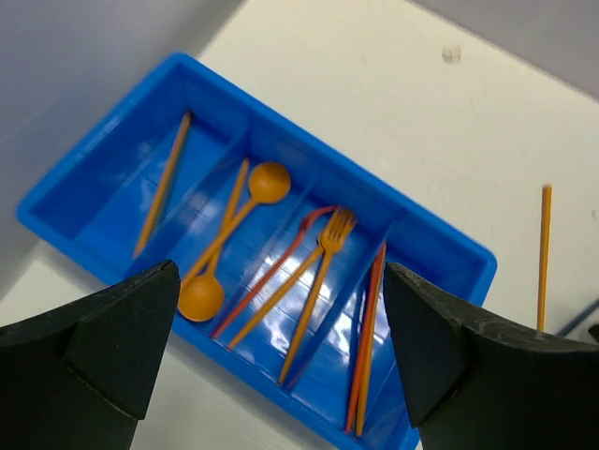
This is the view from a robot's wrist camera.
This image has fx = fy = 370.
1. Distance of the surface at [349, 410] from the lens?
~0.334 m
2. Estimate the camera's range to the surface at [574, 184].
~0.447 m
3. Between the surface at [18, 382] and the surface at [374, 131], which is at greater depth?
The surface at [374, 131]
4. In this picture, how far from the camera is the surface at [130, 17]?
~0.355 m
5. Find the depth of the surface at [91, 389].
~0.088 m
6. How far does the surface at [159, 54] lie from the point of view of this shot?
~0.421 m
